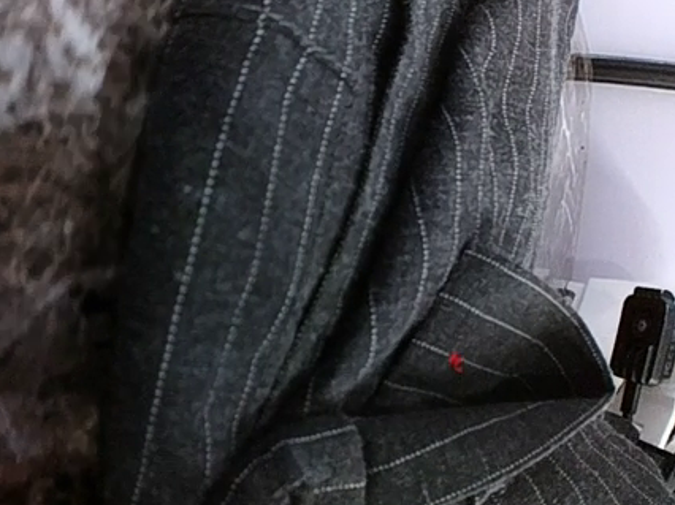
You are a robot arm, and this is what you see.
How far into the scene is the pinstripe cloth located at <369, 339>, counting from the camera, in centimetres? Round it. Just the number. 10
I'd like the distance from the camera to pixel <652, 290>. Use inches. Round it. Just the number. 11
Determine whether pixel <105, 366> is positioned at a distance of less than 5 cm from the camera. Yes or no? No.
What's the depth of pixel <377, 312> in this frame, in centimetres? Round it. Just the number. 10
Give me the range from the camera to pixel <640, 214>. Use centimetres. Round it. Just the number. 69
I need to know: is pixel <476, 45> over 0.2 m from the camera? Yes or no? No.
